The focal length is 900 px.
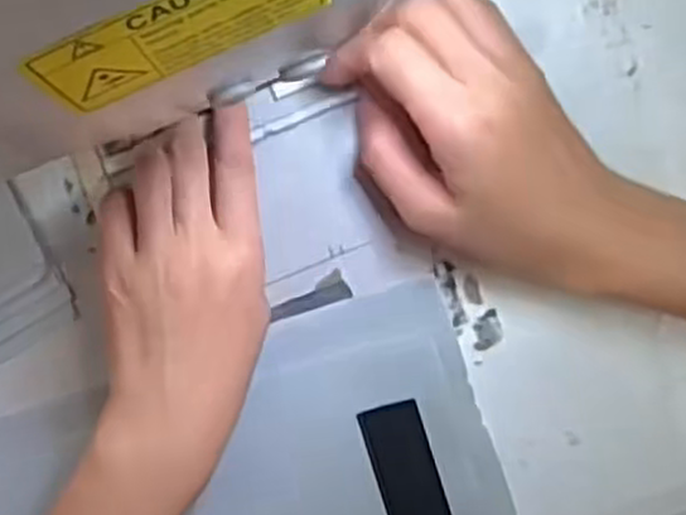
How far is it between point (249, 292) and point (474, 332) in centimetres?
9.9

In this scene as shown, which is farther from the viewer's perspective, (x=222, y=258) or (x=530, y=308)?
(x=530, y=308)

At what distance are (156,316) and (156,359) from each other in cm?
1.6

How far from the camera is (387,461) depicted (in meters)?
0.37

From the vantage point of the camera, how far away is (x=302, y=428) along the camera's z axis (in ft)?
1.23

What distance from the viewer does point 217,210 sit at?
1.128 feet

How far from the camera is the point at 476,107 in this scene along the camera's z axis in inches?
12.69

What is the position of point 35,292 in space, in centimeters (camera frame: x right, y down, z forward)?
(-13.3, 1.5, 37.3)

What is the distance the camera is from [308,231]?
1.241 feet

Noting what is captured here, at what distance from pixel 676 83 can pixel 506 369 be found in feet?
0.43

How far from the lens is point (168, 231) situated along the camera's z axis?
32.7cm

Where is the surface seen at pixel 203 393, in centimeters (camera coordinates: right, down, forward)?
(-5.2, 5.0, 32.8)

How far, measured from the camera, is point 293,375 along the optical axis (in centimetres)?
37.6

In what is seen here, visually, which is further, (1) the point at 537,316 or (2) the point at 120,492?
(1) the point at 537,316

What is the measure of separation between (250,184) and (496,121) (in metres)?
0.10

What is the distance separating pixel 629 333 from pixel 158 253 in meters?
0.19

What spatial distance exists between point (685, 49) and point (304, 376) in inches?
7.76

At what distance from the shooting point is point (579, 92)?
15.04 inches

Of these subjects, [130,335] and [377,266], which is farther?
[377,266]

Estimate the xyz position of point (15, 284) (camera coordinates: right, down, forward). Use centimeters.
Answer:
(-14.1, 1.2, 37.1)

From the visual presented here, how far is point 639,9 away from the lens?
0.38 metres
